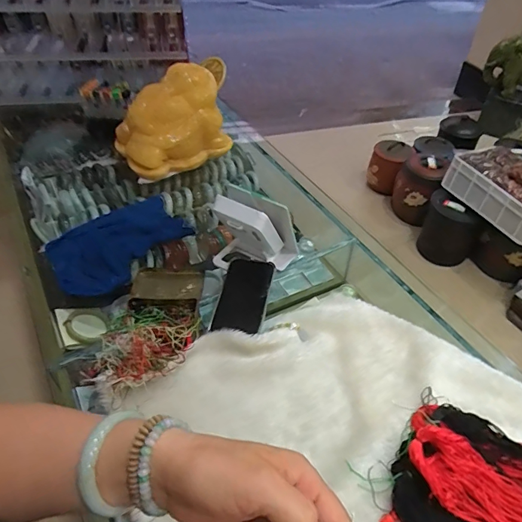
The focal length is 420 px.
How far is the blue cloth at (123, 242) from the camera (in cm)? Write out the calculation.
Edge pixels: (58, 286), (190, 225)
Actual size ≈ 26.9 cm
Apparent size = √((190 - 58)² + (286 - 225)²) = 145 px
Distance from the camera = focal length × actual size / apparent size = 420 × 26.9 / 145 = 77.9 cm
